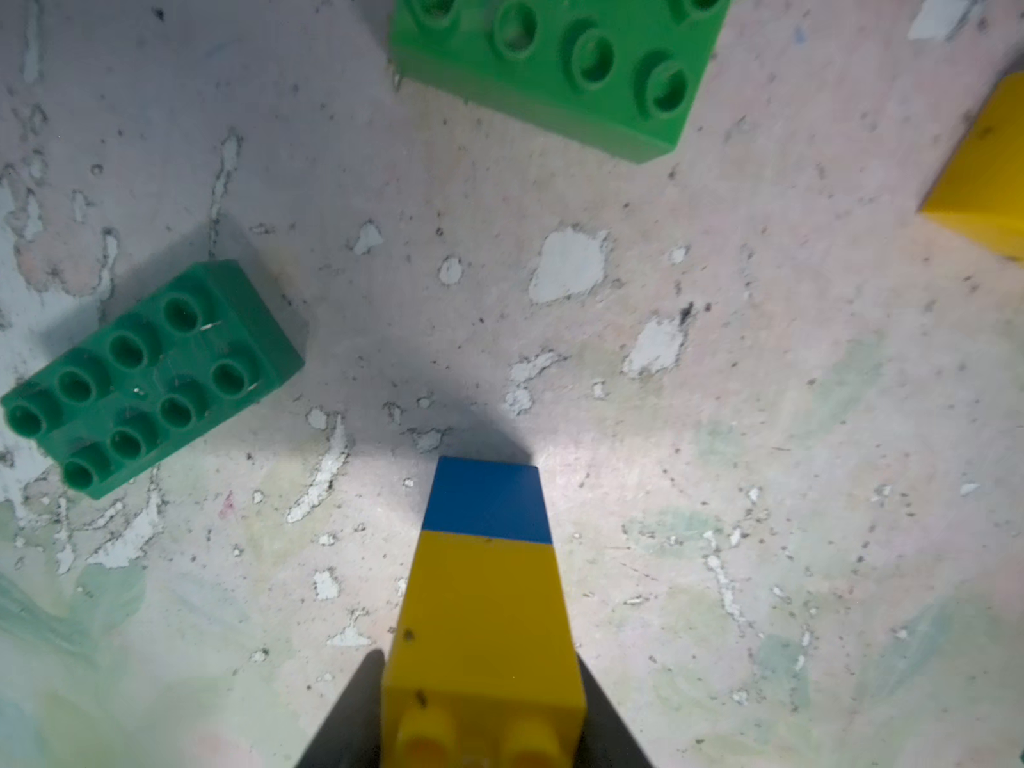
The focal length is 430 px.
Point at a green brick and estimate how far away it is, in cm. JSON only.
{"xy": [592, 68], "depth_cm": 8.6}
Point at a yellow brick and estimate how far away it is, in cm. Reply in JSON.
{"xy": [481, 683], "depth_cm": 6.5}
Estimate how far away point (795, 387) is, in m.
0.133
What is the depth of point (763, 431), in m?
0.137
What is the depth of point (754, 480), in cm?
14.3
